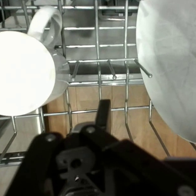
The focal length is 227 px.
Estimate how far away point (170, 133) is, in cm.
110.7
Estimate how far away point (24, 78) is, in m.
0.225
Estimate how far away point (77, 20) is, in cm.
32.4
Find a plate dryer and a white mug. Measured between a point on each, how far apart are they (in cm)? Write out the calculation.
Plate dryer: at (126, 45), depth ≈ 33.6 cm
White mug: at (11, 73), depth ≈ 22.2 cm
Offset across the image ≈ 12.1 cm
Depth offset = 33.6 - 22.2 = 11.4 cm
Distance = √(offset across the image² + depth offset²) = √(12.1² + 11.4²) = 16.6 cm
